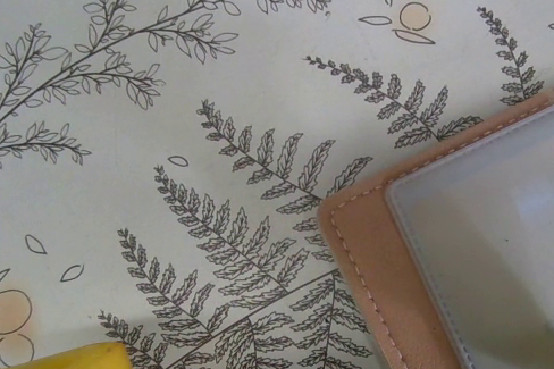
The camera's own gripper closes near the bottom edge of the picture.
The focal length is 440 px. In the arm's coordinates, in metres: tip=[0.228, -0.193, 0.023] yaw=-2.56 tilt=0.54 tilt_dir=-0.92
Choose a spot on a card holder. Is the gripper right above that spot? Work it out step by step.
Card holder: pixel (372, 266)
Where the gripper would land: (352, 347)
Gap right in the picture: about 0.005 m
Gap up in the picture: about 0.019 m
Picture right, in the arm's axes = (cos(yaw), sin(yaw)) = (cos(-2.56), sin(-2.56)) = (-0.836, -0.549)
Picture up, in the arm's axes = (-sin(yaw), cos(yaw)) = (0.549, -0.836)
Move = gap right * picture right + gap up * picture up = 0.005 * (-0.836, -0.549) + 0.019 * (0.549, -0.836) = (0.006, -0.019) m
New position = tip + move = (0.228, -0.193) + (0.006, -0.019) = (0.234, -0.212) m
Length of the move = sqrt(0.006^2 + (-0.019)^2) = 0.01992 m
Lined up (within 0.02 m)? 0.01992 < 0.02, so yes
